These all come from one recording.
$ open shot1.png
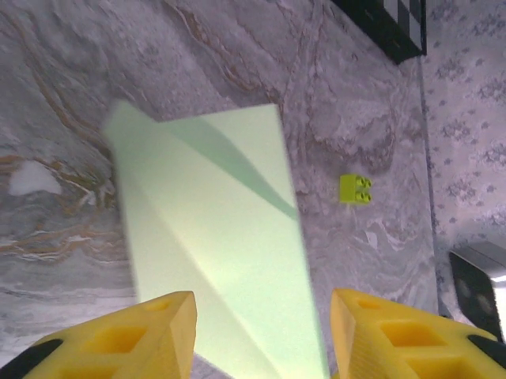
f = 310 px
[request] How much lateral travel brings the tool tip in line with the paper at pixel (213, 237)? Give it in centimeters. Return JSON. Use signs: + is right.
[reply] {"right_cm": -2.3}
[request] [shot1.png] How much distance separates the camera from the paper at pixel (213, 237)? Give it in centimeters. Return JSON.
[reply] {"result_cm": 15.4}
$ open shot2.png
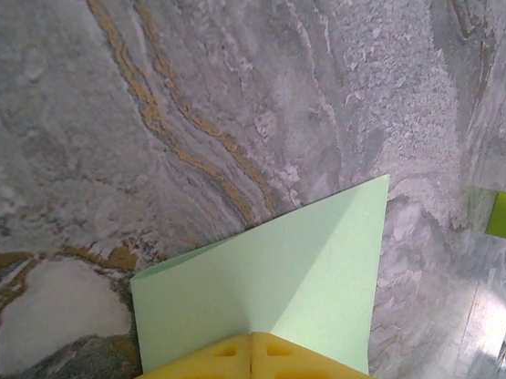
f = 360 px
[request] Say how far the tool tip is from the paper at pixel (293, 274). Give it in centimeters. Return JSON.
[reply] {"result_cm": 2.4}
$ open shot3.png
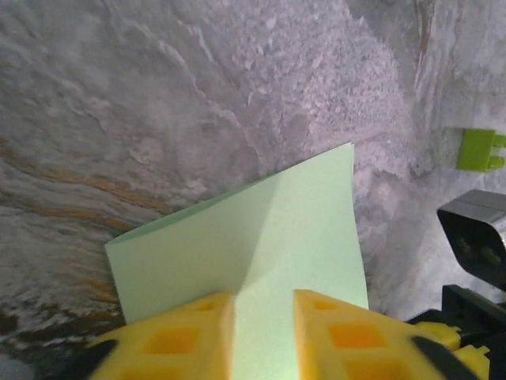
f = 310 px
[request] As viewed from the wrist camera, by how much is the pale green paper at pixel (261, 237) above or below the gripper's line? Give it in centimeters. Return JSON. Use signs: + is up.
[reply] {"up_cm": 1.6}
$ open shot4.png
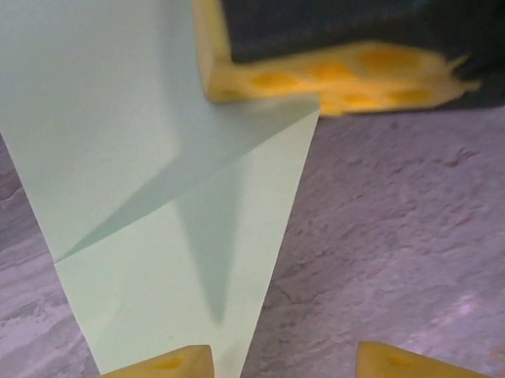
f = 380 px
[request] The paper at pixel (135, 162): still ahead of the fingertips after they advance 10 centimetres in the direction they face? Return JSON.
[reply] {"result": false}
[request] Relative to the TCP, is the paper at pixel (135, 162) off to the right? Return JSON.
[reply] {"result": false}
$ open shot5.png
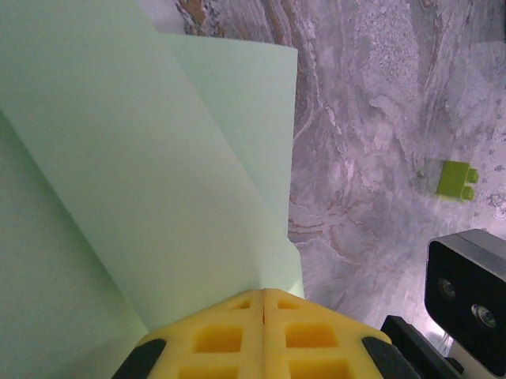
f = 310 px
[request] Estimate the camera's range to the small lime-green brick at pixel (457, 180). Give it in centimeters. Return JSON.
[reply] {"result_cm": 26.7}
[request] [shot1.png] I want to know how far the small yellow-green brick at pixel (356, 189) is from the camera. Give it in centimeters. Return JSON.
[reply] {"result_cm": 34.0}
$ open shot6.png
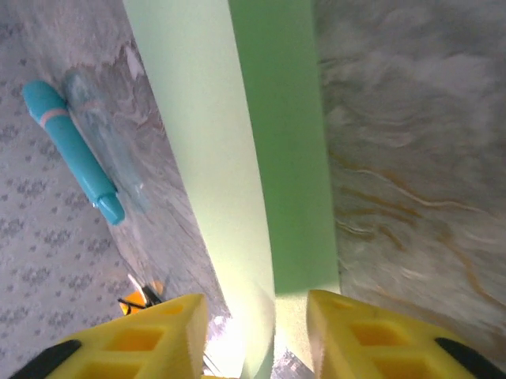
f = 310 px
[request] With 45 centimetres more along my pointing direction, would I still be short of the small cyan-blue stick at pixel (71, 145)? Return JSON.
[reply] {"result": false}
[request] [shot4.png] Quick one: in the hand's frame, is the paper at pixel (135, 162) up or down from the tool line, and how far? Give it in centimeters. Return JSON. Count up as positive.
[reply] {"up_cm": 3.4}
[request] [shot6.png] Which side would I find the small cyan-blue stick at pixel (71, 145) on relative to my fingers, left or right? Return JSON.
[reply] {"result": "left"}
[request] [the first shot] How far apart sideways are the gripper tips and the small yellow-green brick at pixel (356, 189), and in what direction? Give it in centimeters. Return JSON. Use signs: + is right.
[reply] {"right_cm": 10.6}
